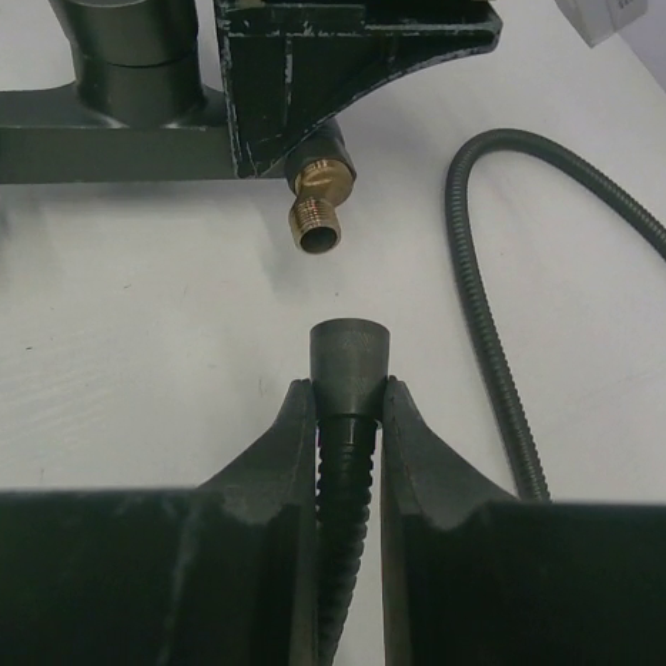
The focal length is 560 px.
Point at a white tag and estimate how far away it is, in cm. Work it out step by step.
Position in the image: (608, 7)
Opposite edges: (564, 14), (643, 14)
Size in the image = 643 - 564 = 79 px
True size: about 3.0 cm
Depth = focal length * true size / size in the image = 560 * 3.0 / 79 = 21.3 cm
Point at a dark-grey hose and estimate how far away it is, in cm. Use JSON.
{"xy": [633, 216], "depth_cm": 39.6}
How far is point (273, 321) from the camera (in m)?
0.266
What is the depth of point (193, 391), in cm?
23.8
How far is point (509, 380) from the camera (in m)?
0.289
